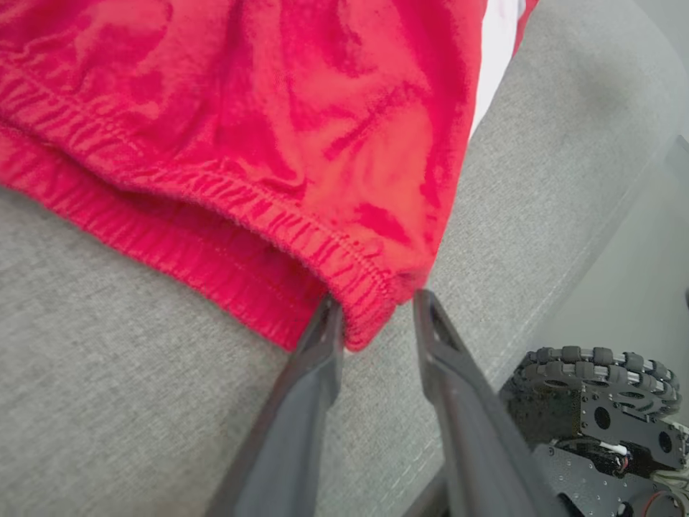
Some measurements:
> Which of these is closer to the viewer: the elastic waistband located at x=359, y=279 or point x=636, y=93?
The elastic waistband located at x=359, y=279.
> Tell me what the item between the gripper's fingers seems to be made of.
It seems to be made of a soft, slightly shiny fabric.
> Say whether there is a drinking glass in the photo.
No, there is no drinking glass in view.
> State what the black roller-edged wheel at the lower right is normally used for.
It is normally used to let a robot or cart roll across the floor in different directions.
